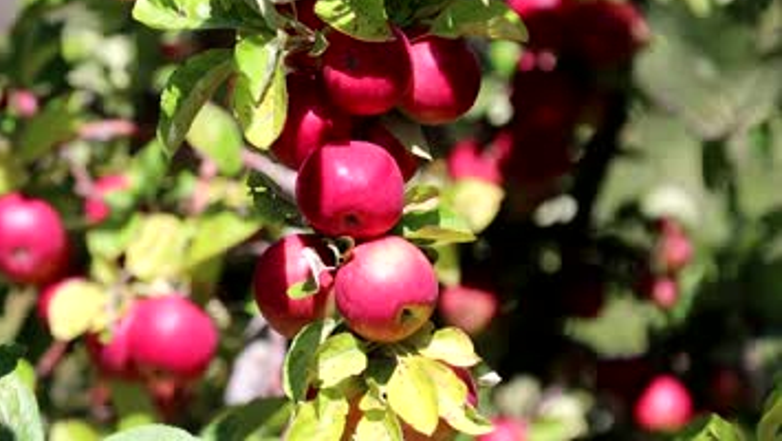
(1) Quick check: the ripe red fruit at column 386, row 289 wider than 0.03 m?
Options: Yes | No
Solution: Yes
(2) Give the depth of the ripe red fruit at column 386, row 289 relative to the camera.
Options: 0.40 m | 0.82 m | 1.67 m
Solution: 1.67 m
